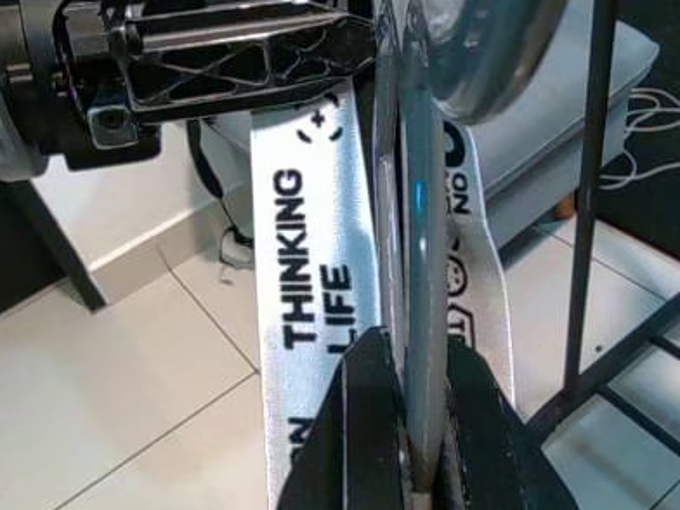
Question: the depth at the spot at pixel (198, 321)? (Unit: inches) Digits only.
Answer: 46.1

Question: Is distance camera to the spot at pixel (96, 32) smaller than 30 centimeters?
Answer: Yes.

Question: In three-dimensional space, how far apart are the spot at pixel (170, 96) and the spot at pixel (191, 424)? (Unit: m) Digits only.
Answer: 0.928

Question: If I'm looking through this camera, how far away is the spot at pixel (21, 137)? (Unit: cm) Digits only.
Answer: 19.5

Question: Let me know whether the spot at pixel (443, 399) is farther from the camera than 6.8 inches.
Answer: No.

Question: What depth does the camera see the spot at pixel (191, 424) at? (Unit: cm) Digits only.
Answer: 104.3

